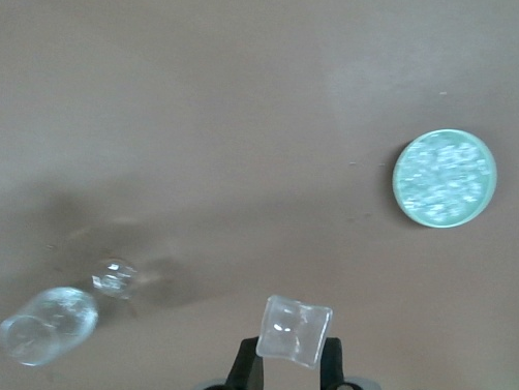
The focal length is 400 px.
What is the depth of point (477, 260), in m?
0.621
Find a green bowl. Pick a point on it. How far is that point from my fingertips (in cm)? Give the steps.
Where the fingertips would meet: pixel (290, 360), depth ≈ 16.4 cm
Green bowl: pixel (444, 176), depth ≈ 55.8 cm
Forward = object depth − fingertip depth = 55.8 − 16.4 = 39.4 cm
Right of the fingertips ≈ 18.9 cm
Down from the fingertips ≈ -11.3 cm
Total distance = √(forward² + right² + down²) = √(39.4² + 18.9² + (-11.3)²) = 45.1 cm
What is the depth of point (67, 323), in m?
0.493
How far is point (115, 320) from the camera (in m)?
0.665
